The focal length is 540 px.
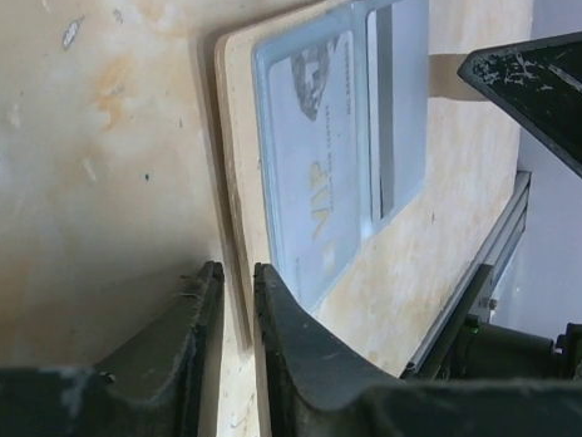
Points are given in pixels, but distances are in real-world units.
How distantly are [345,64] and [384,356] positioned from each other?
0.177 m

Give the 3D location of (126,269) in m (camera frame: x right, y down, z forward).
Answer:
(-0.039, 0.012, 0.123)

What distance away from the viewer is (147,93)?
0.393ft

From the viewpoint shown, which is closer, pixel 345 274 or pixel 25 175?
pixel 25 175

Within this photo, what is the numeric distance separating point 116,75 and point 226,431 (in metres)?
0.118

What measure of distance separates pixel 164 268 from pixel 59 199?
0.038m

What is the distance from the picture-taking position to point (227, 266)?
0.521ft

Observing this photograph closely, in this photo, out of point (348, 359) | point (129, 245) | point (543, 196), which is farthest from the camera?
point (543, 196)

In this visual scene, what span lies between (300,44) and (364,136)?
0.196ft

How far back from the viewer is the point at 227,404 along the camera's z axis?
0.172 m

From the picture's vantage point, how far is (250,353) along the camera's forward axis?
0.584ft

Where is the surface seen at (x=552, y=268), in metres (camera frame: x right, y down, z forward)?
(0.318, 0.060, 0.701)

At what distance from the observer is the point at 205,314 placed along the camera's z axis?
10.7 centimetres

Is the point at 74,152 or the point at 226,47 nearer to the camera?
the point at 74,152

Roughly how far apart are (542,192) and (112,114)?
0.653m

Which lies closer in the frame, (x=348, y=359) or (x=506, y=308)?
(x=348, y=359)

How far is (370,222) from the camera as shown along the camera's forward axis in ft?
0.753

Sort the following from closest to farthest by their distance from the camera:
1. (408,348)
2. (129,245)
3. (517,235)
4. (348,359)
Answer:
(348,359) → (129,245) → (408,348) → (517,235)

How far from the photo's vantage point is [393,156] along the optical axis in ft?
0.786

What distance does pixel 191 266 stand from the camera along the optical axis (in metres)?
0.144

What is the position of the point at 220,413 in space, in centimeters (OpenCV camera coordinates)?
(-2.3, 6.1, 17.0)

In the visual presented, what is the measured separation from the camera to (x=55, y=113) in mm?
100

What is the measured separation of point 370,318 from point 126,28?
20.0cm
